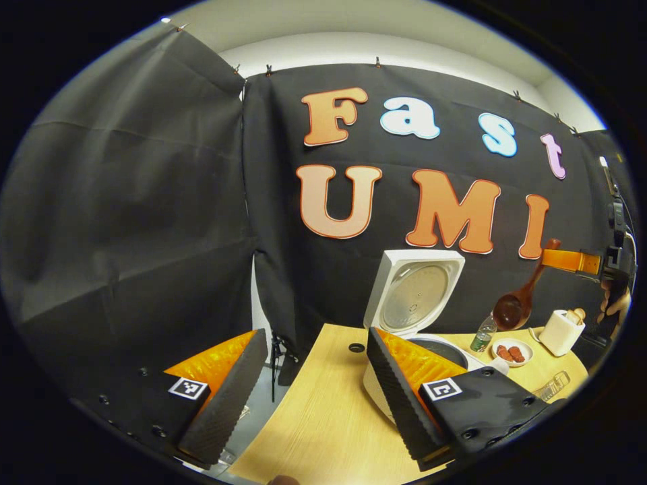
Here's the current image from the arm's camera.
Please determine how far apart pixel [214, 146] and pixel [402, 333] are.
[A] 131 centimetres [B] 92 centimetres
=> B
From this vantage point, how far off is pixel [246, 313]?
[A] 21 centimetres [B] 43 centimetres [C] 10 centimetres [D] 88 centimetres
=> D
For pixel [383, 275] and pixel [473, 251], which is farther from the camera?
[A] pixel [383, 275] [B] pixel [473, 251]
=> B
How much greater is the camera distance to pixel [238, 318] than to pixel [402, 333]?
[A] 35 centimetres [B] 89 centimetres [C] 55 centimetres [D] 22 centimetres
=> A
